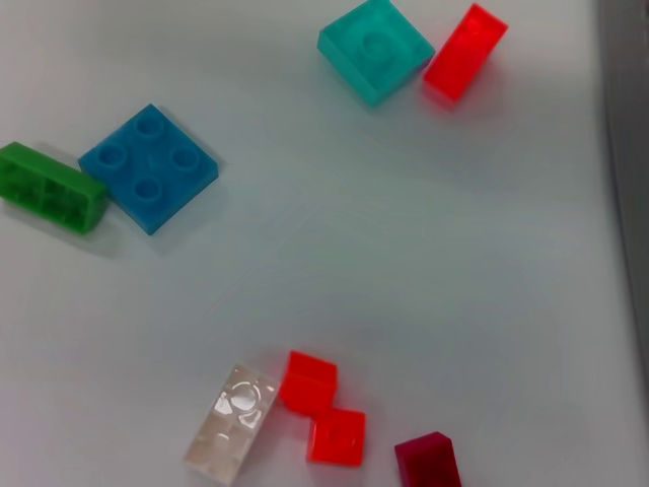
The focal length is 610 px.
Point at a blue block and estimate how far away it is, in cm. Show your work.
Location: (152, 167)
Edges: (115, 132), (187, 203)
Apparent span = √((187 − 115)² + (203 − 132)²) = 101 px
Actual span ≈ 3.1 cm
Distance from the camera = focal length × actual span ÷ apparent span = 610 × 3.1 ÷ 101 = 18.7 cm
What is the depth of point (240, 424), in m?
0.173
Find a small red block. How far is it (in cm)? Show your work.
Location: (337, 441)
Edges: (334, 463), (341, 410)
Apparent span = √((341 − 334)² + (463 − 410)²) = 53 px
Actual span ≈ 1.5 cm
Distance from the camera = focal length × actual span ÷ apparent span = 610 × 1.5 ÷ 53 = 17.3 cm
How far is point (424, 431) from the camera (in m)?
0.193
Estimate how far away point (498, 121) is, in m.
0.237
